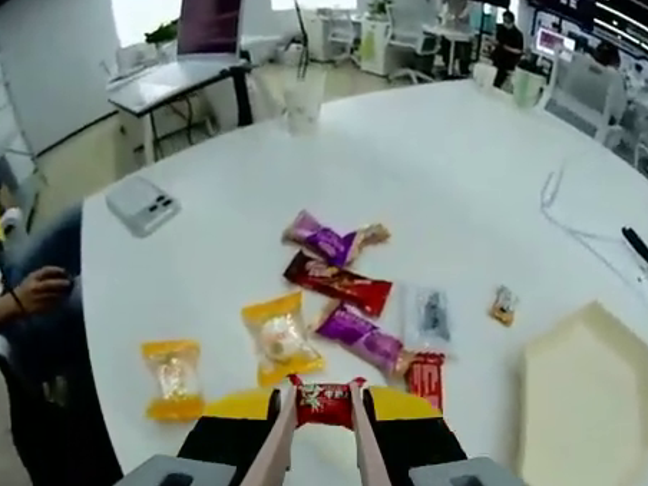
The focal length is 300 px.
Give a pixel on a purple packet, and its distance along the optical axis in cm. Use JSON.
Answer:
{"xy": [360, 339], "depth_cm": 22.4}

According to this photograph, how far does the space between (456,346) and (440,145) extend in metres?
0.365

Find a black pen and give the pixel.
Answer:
(642, 251)

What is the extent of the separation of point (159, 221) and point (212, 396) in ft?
0.786

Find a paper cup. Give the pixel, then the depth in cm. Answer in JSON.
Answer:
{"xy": [301, 96], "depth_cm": 47.1}

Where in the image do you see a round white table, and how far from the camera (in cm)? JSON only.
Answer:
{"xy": [432, 165], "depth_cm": 42.8}

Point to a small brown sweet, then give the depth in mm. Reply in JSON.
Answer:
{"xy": [503, 307], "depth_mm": 247}

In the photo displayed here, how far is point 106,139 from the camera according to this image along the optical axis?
263.3 centimetres

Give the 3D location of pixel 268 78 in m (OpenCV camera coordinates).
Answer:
(-0.704, -2.120, 3.448)

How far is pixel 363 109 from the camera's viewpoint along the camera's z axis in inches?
23.09

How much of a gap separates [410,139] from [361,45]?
3732 millimetres

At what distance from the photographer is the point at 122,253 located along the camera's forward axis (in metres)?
0.319

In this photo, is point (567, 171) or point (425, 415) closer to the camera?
point (425, 415)

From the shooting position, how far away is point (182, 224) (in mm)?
350

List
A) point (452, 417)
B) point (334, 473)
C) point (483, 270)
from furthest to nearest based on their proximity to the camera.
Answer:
point (483, 270) → point (452, 417) → point (334, 473)

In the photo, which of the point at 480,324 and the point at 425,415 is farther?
the point at 480,324

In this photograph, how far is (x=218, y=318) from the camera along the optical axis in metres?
0.257

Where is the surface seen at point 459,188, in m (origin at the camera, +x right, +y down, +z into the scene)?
(0.187, -0.076, 0.387)

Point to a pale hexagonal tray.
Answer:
[582,387]

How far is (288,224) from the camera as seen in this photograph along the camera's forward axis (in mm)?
343

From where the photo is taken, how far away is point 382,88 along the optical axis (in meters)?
3.037

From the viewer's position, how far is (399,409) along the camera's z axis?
3.21 inches

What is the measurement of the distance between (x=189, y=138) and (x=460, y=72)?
3329 millimetres
